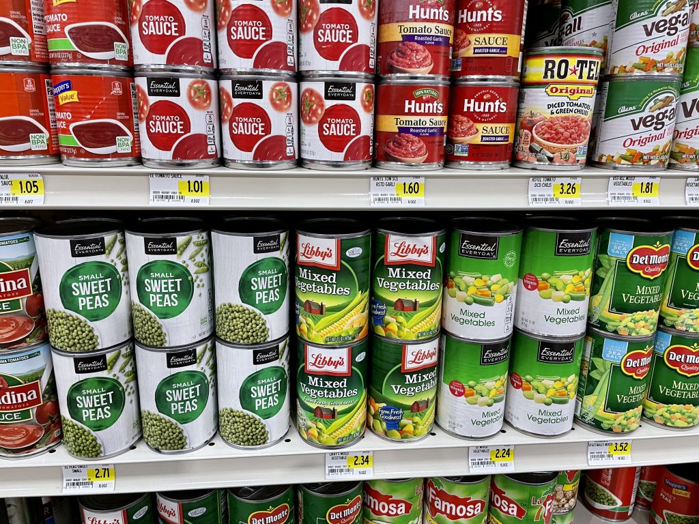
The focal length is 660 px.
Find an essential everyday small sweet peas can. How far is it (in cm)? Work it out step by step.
Location: (177, 396)
Edge pixels: (177, 452), (179, 346)
Span in the image = sqrt((179 - 177)^2 + (452 - 346)^2) = 106 px
Physical span ≈ 10.3 cm
Distance = focal length * physical span / span in the image = 660 * 10.3 / 106 = 64.1 cm
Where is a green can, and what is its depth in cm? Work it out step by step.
Location: (332, 280)
Edge pixels: (331, 343), (332, 219)
Span in the image = sqrt((332 - 331)^2 + (343 - 219)^2) = 124 px
Physical span ≈ 12.0 cm
Distance = focal length * physical span / span in the image = 660 * 12.0 / 124 = 63.9 cm
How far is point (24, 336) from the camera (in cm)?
62.8
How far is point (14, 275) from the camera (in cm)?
61.1
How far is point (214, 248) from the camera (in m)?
0.621
